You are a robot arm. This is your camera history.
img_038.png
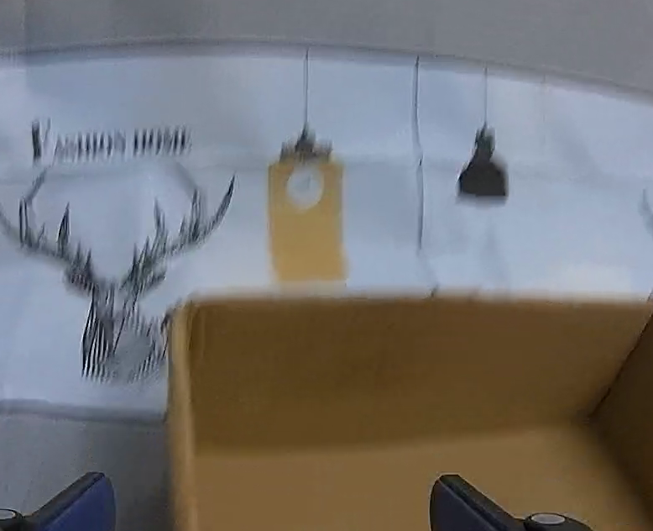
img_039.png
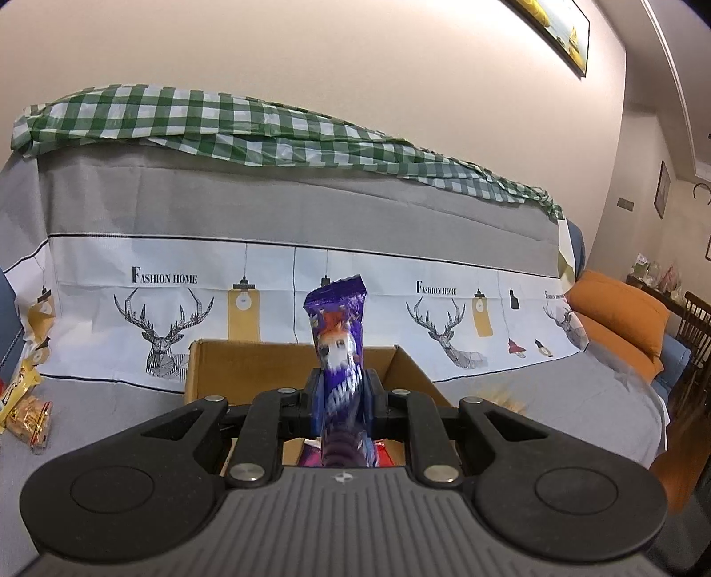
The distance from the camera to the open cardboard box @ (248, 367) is 15 inches.
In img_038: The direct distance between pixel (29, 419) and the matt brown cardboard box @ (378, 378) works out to 8 inches.
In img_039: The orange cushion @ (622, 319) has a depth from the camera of 36 inches.
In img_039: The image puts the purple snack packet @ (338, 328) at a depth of 6 inches.
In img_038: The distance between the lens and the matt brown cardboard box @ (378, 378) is 12 inches.
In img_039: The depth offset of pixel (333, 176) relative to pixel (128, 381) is 10 inches.
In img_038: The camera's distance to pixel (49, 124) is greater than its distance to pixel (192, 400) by 5 inches.
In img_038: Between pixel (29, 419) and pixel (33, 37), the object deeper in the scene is pixel (33, 37).
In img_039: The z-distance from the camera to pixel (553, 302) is 41 inches.
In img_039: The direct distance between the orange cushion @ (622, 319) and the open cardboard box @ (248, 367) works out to 49 inches.
